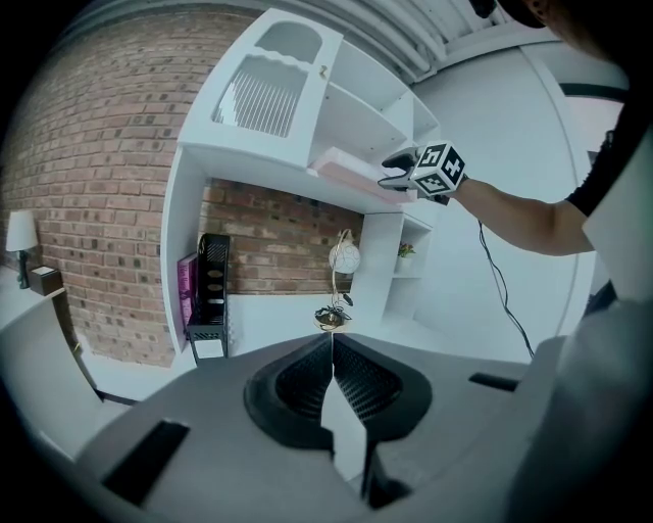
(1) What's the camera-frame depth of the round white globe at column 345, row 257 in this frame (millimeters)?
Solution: 586 millimeters, roughly.
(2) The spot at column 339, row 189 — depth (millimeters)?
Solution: Somewhere near 448 millimeters.
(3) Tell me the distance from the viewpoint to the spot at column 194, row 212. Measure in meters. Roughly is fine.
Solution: 0.37 meters or so.
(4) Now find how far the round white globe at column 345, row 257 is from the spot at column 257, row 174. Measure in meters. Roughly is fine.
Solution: Best guess: 0.41 meters.
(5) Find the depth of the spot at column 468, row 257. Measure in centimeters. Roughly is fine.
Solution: Somewhere near 62 centimeters.
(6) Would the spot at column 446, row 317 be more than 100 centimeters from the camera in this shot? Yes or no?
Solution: No.
